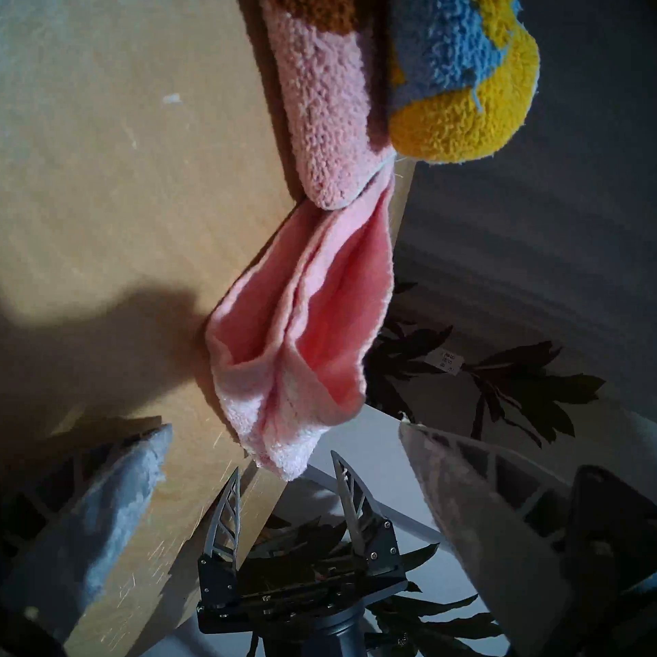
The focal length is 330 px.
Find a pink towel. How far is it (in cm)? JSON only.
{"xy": [326, 45], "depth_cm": 7.4}
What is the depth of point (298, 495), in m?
1.281
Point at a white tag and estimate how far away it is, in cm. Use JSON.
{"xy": [442, 358], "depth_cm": 118.9}
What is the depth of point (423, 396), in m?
1.245
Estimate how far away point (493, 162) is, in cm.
78.8
